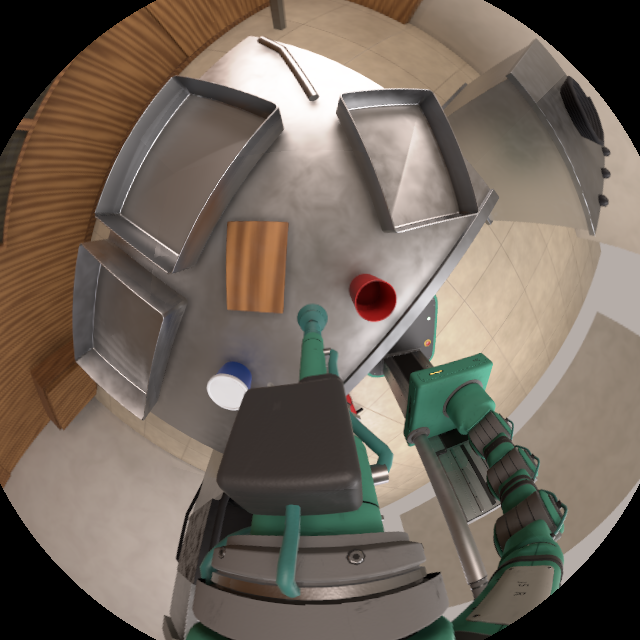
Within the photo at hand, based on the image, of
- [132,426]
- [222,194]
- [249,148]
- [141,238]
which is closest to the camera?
[249,148]

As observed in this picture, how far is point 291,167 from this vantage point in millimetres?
333

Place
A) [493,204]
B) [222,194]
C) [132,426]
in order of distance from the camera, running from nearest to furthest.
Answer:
[222,194]
[493,204]
[132,426]

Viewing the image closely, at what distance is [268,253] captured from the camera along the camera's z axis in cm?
38.6

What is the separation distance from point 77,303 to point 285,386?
0.685m

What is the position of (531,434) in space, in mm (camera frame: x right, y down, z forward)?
(3785, 2049, 2135)

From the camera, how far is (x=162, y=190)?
317 millimetres

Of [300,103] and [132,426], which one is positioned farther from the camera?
[132,426]

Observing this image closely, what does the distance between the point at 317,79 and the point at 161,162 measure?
0.376 meters

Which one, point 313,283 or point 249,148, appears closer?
point 249,148

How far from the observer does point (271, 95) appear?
10.30 inches

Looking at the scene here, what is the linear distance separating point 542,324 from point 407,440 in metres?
2.493

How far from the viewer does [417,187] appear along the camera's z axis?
1.138 ft

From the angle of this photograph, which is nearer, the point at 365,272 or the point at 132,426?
the point at 365,272

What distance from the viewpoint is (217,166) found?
0.314 m

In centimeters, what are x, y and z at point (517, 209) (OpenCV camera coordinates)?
(99.4, -55.6, 66.1)

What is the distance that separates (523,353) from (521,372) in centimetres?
32.9

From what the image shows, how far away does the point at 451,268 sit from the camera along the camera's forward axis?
40.5 centimetres

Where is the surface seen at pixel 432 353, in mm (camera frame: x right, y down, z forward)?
(727, 217, 1261)

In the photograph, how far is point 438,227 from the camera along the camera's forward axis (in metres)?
0.383

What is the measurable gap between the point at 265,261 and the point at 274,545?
40.7 cm

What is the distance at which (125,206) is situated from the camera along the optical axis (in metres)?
0.313

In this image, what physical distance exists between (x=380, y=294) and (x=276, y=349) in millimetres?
252
